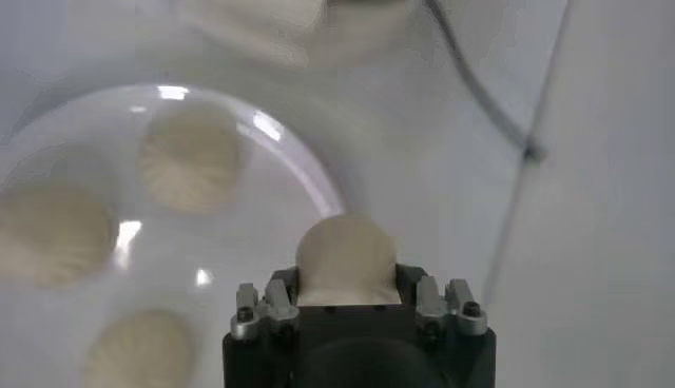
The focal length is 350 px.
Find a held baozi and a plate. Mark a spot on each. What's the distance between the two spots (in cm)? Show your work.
Held baozi: at (345, 258), depth ≈ 22.2 cm
Plate: at (301, 173), depth ≈ 32.5 cm
Offset in the image plane ≈ 7.4 cm
Depth offset = 32.5 − 22.2 = 10.3 cm
Total distance = √(offset in the image plane² + depth offset²) = √(7.4² + 10.3²) = 12.7 cm
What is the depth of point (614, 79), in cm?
44.6
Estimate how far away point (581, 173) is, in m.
0.431
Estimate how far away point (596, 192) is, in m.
0.436
